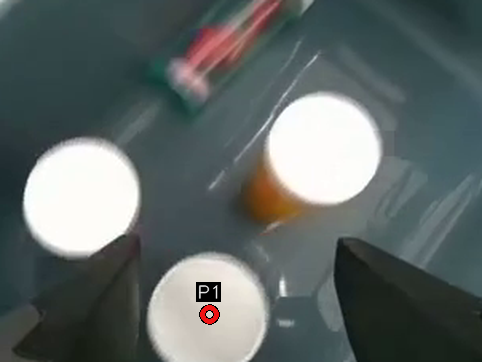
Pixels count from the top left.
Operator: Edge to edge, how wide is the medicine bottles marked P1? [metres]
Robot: 0.027
